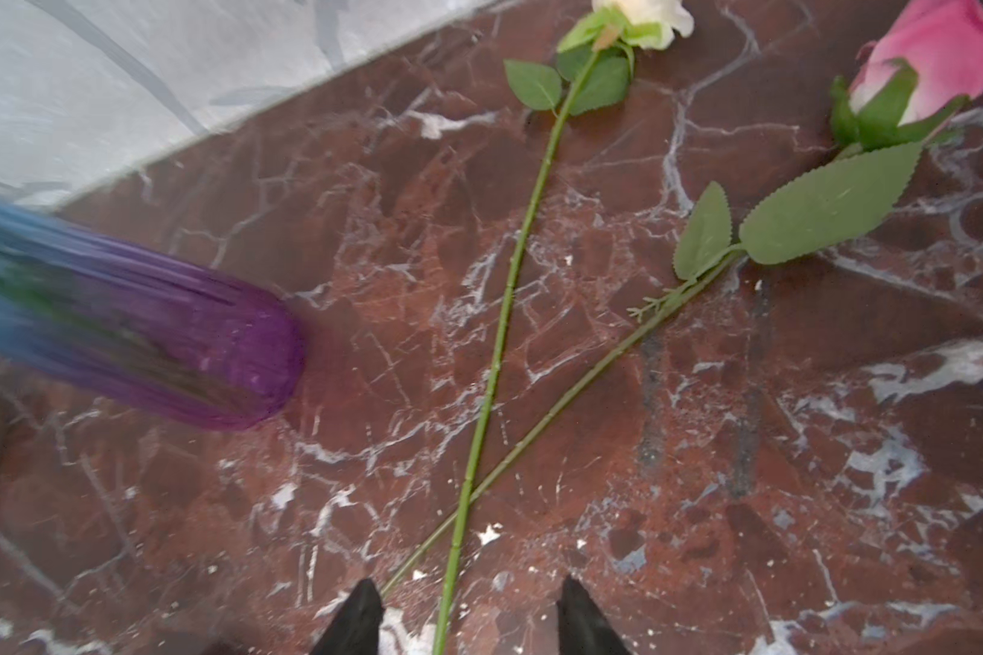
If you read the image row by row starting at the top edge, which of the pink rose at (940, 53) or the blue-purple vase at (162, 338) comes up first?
the pink rose
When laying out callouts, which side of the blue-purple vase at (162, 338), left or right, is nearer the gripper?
right
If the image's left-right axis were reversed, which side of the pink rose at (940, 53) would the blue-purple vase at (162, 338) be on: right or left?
right
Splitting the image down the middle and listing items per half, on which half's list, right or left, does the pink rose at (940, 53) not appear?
left
